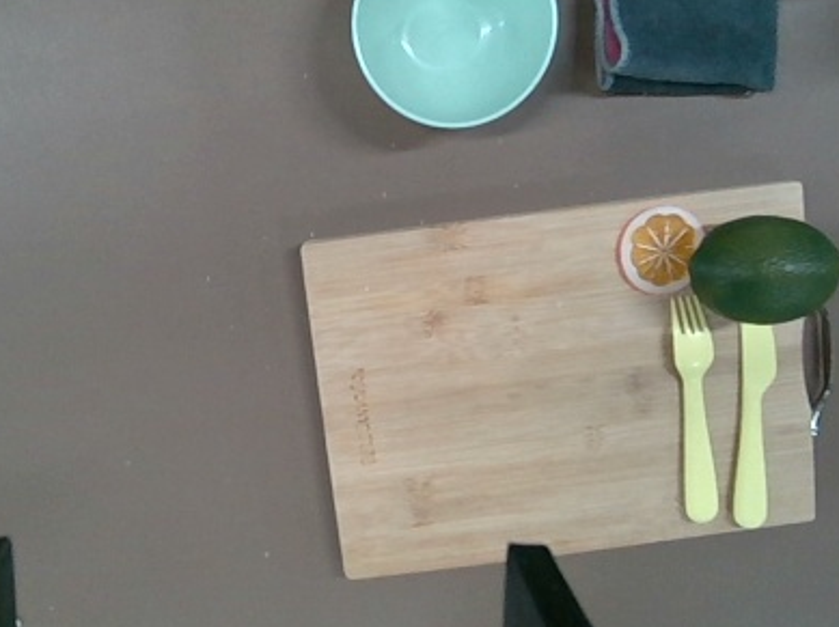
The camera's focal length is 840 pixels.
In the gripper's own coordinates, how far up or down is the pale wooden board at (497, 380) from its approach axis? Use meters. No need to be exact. Move 0.06 meters down.
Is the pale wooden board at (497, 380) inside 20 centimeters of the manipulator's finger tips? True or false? false
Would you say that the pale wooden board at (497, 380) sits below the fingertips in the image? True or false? False.
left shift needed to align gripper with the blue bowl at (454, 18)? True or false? false
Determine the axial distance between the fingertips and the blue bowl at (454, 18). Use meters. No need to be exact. Looks like 0.38 meters.
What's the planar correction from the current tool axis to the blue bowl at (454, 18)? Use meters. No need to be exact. It's 0.10 meters right and 0.17 meters up.
